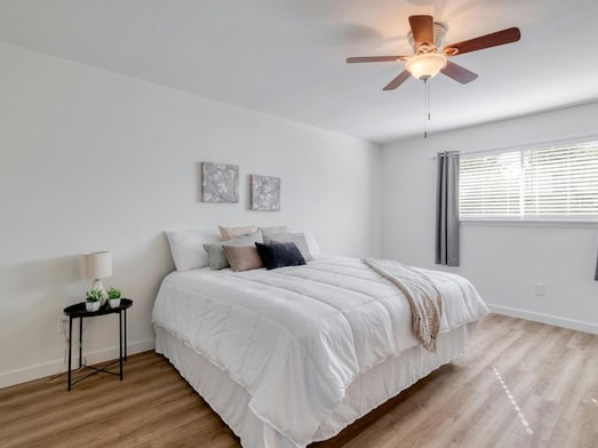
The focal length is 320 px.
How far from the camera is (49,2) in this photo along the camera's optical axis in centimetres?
197

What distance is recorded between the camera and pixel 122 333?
2956 millimetres

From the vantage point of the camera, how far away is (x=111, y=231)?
2.90 m

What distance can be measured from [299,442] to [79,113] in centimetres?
293

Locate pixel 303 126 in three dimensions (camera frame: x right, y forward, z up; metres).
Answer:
(0.07, 4.38, 1.34)

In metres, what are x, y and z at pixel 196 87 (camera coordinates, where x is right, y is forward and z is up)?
(-1.00, 3.17, 1.34)

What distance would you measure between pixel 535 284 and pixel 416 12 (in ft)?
11.5

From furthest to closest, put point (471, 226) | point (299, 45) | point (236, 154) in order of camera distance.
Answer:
1. point (471, 226)
2. point (236, 154)
3. point (299, 45)

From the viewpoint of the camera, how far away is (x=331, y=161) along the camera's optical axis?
4764 millimetres

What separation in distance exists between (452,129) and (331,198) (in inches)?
78.3

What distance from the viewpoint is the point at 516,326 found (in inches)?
143

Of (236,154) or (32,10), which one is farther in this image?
(236,154)

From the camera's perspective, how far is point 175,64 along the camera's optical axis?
8.87 feet

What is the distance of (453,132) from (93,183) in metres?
4.45

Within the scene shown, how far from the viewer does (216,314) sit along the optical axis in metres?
2.12

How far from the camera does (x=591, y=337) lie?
10.7 feet

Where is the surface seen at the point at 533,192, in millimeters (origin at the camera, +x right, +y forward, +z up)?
(2874, 3839, 387)

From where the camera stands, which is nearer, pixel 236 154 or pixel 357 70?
pixel 357 70

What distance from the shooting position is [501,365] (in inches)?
105

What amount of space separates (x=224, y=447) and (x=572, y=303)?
3.91m

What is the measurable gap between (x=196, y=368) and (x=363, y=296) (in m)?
1.29

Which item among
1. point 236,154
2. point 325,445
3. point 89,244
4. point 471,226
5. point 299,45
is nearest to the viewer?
point 325,445

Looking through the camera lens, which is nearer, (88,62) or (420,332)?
(420,332)
